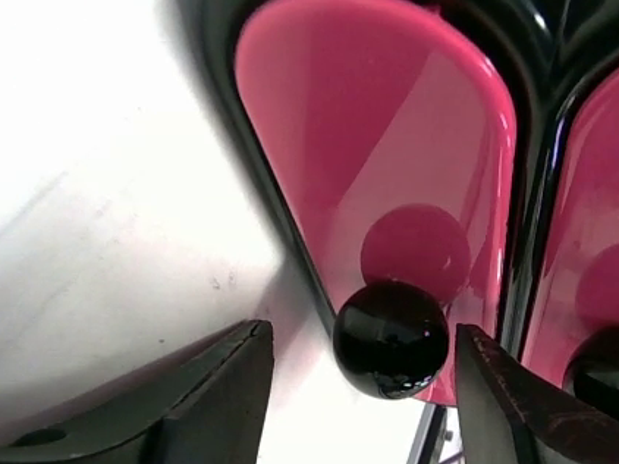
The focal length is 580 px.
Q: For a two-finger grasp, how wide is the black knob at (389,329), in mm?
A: 28
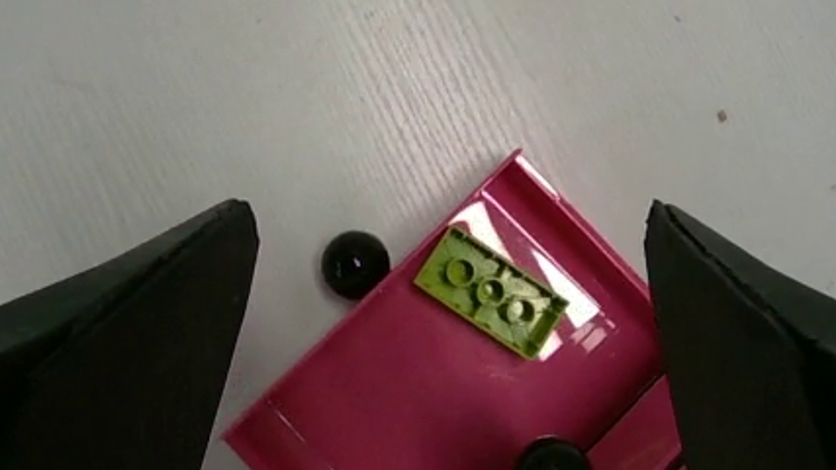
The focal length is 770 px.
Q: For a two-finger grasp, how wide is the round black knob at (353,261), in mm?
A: 29
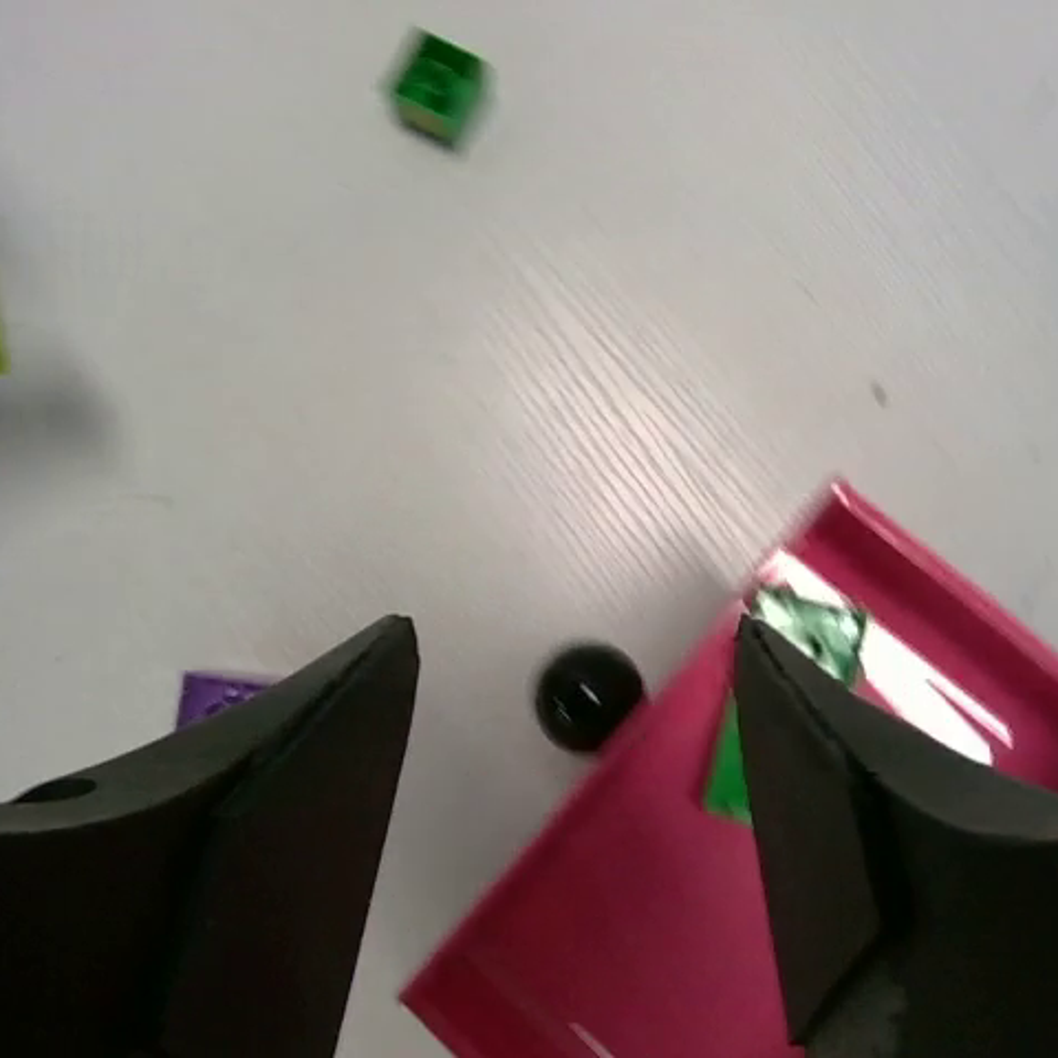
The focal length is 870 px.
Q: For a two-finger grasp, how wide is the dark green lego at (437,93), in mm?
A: 36
